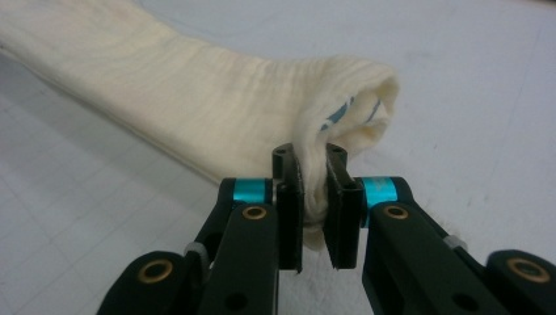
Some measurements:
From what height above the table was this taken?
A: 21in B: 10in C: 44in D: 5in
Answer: D
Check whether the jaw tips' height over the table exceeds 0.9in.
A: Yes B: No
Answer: A
